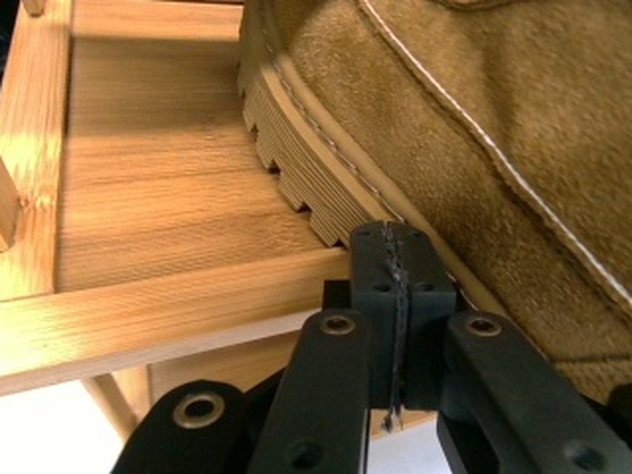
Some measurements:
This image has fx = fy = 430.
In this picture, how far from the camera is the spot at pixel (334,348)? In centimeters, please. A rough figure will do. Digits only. 7
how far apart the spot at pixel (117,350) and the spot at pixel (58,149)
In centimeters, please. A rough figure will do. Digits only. 8
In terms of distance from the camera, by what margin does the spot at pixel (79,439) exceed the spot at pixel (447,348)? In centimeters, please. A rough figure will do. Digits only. 19
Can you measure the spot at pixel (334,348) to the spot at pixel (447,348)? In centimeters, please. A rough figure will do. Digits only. 2
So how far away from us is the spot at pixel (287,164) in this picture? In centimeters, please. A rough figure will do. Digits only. 14
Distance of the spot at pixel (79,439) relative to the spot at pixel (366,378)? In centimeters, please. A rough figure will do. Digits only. 27
